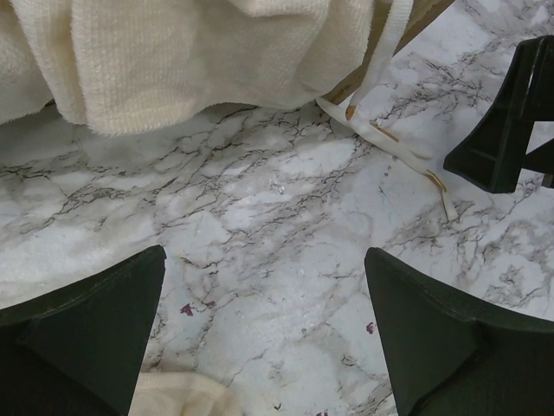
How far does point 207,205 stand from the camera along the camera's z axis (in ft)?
0.845

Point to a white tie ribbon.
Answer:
[389,143]

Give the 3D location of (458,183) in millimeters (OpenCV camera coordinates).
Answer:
(180, -29, 339)

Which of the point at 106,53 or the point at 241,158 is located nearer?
the point at 106,53

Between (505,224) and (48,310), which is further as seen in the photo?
(505,224)

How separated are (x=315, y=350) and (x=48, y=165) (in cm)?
23.7

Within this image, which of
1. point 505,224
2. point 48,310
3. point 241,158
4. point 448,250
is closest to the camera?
point 48,310

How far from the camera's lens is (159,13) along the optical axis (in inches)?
4.82

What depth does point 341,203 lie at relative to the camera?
294 millimetres

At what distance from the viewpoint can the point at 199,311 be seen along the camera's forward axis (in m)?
0.246

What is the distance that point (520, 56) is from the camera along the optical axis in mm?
216

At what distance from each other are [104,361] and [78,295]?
0.022m

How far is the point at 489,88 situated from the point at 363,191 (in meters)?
0.209

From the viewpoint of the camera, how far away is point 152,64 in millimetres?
132

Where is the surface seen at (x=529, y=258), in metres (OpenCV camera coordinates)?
(0.266, 0.049, 0.357)

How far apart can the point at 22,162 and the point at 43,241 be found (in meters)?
0.054

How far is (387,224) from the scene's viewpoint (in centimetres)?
30.6

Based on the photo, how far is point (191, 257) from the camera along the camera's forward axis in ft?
0.817
